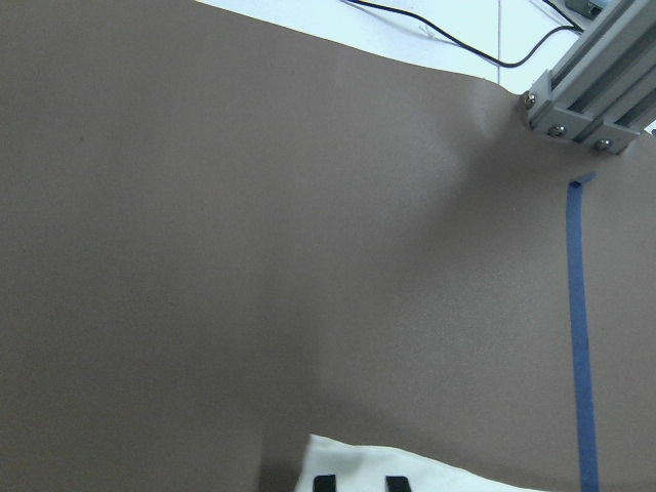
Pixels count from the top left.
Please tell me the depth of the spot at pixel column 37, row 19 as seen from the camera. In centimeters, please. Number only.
26.2
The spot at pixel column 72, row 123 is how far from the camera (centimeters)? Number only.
24.1
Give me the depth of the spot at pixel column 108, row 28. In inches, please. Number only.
10.7
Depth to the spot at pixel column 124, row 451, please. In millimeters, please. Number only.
189
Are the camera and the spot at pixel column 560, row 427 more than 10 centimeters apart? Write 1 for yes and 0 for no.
1
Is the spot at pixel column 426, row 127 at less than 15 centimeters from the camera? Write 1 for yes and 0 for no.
0
